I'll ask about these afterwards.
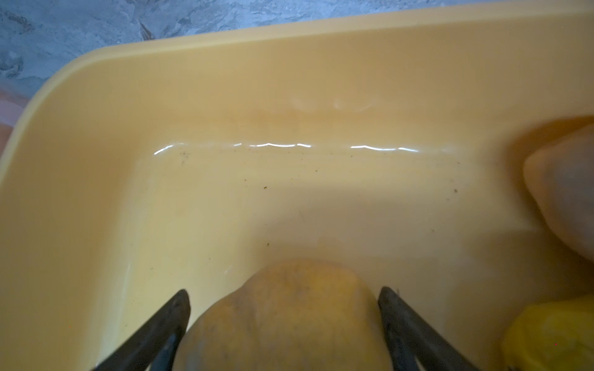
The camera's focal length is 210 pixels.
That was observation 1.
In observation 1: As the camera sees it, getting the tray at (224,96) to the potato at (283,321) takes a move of 3.6 cm to the right, 9.4 cm down and 5.3 cm back.
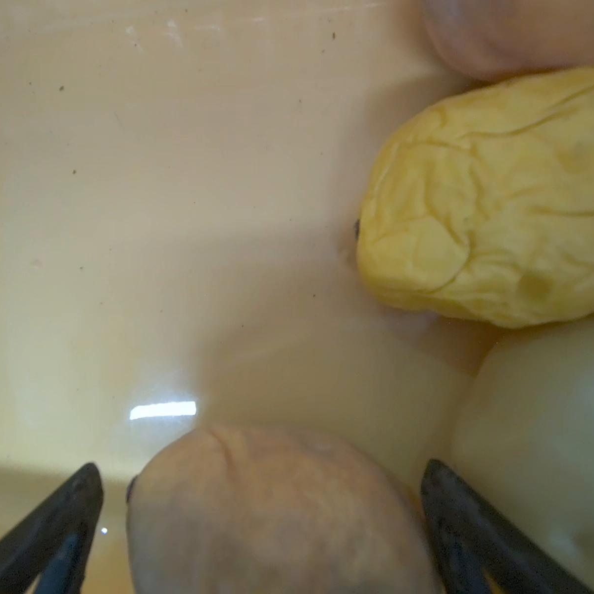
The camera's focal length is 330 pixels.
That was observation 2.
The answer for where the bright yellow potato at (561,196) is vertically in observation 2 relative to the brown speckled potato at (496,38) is down.
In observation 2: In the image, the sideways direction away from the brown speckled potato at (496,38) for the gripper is left.
